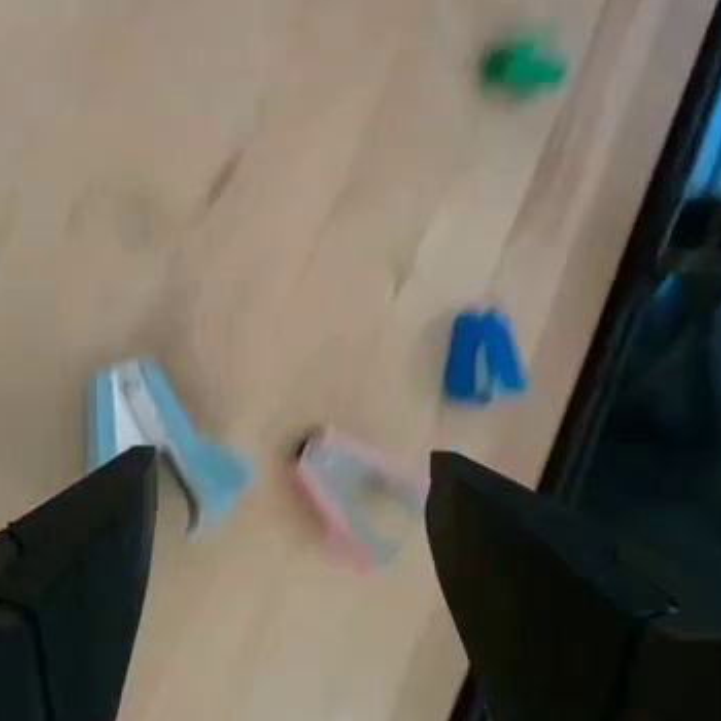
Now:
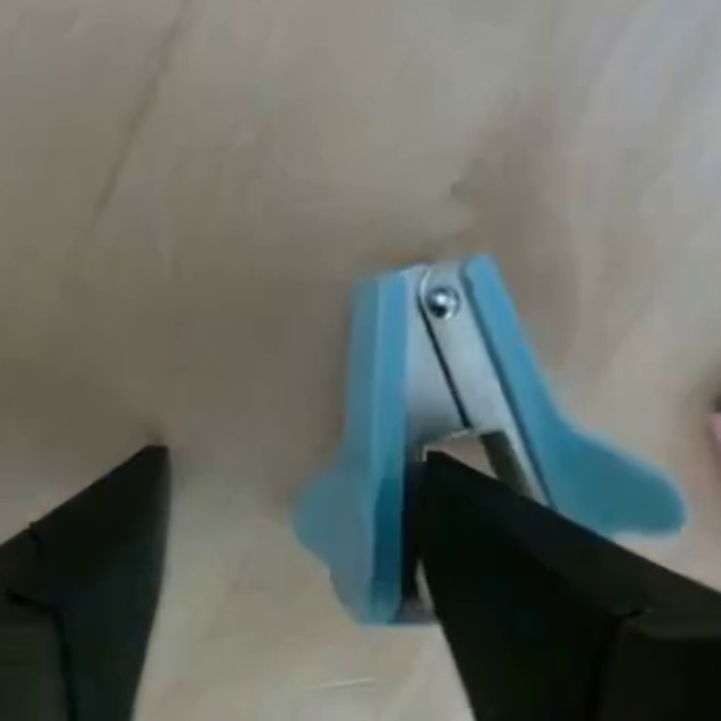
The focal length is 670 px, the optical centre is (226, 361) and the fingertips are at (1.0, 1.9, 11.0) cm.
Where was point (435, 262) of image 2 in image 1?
[126, 363]
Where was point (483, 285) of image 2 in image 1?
[147, 374]
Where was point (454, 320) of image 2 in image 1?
[139, 393]
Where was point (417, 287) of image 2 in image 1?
[118, 376]
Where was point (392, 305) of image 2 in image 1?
[104, 386]
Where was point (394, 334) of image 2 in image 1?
[104, 397]
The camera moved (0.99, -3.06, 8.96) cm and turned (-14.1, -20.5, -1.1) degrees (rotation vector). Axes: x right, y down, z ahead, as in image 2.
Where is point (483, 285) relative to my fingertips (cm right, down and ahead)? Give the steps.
Same point in image 1: (147, 374)
Lens distortion: small
With the camera's turn undone = (147, 374) rotated by (14.1, 20.5, 1.1) degrees = (394, 204)
Disparity in x = 394 - 483 = -89 px
Pixels from centre = 394 - 226 = 168 px
Depth = (focal length · move right - pixels from centre · move ahead) / disparity = (670 · 0.99 - 168 · 8.96) / (-89) = (663.3 - 1505.28) / (-89) = -841.98 / (-89) = 9.5 cm
Right of the camera = (x - centre x) · depth / focal length = (483 - 226) · 9.5 / 670 = 3.6 cm
Down from the camera = (y - centre y) · depth / focal length = (285 - 361) · 9.5 / 670 = -1.1 cm
From the fingertips = (right, down, depth) - fingertips = (3.6, -1.1, 9.5) - (1.0, 1.9, 11.0) = (2.6, -3.0, -1.5) cm
Between the fingers? no
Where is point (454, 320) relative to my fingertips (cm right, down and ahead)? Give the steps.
Same point in image 1: (139, 393)
Lens distortion: small
With the camera's turn undone = (139, 393) rotated by (14.1, 20.5, 1.1) degrees = (385, 224)
Disparity in y = 224 - 320 = -96 px
Pixels from centre = 224 - 361 = -137 px
Depth = (focal length · move down - pixels from centre · move ahead) / disparity = (670 · (-3.06) - (-137) · 8.96) / (-96) = (-2050.2 - (-1227.52)) / (-96) = -822.68 / (-96) = 8.6 cm
Right of the camera = (x - centre x) · depth / focal length = (454 - 226) · 8.6 / 670 = 2.9 cm
Down from the camera = (y - centre y) · depth / focal length = (320 - 361) · 8.6 / 670 = -0.5 cm
From the fingertips = (right, down, depth) - fingertips = (2.9, -0.5, 8.6) - (1.0, 1.9, 11.0) = (1.9, -2.4, -2.4) cm
Between the fingers? no
